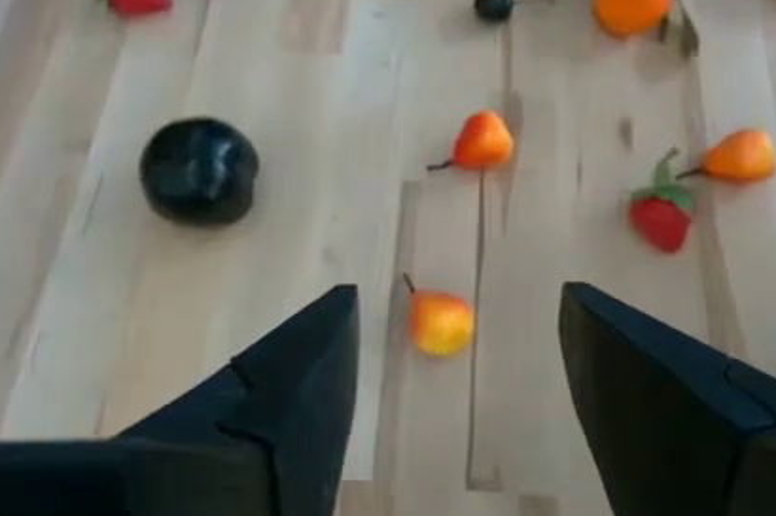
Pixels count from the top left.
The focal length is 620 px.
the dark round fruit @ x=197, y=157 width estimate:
55 mm
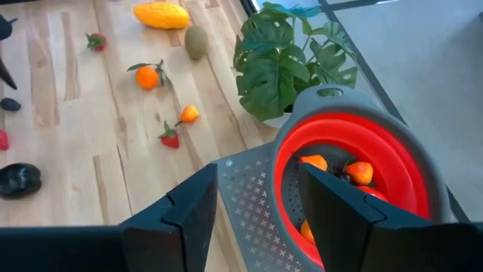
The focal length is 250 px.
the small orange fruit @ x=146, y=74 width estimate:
43 mm
